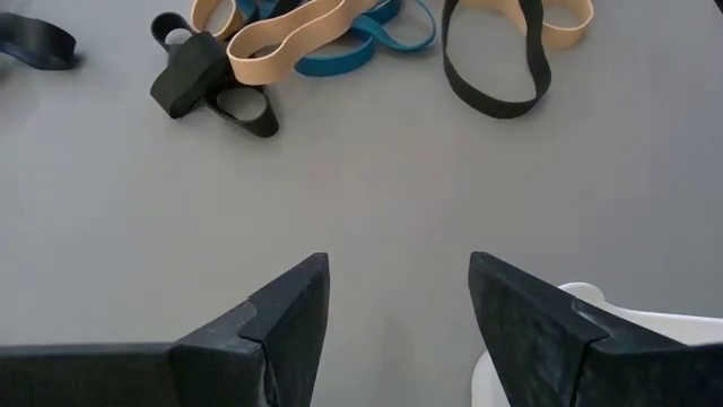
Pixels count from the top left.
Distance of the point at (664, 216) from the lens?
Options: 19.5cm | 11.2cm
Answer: 19.5cm
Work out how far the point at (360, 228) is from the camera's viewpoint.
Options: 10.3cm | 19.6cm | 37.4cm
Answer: 19.6cm
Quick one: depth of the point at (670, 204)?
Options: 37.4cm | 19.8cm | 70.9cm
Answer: 19.8cm
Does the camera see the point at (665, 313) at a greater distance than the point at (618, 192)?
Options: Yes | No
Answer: No
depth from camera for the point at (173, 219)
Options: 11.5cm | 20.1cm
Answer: 20.1cm
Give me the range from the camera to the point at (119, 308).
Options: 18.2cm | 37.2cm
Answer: 18.2cm
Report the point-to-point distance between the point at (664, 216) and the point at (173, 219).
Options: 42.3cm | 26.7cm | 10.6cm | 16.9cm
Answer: 26.7cm
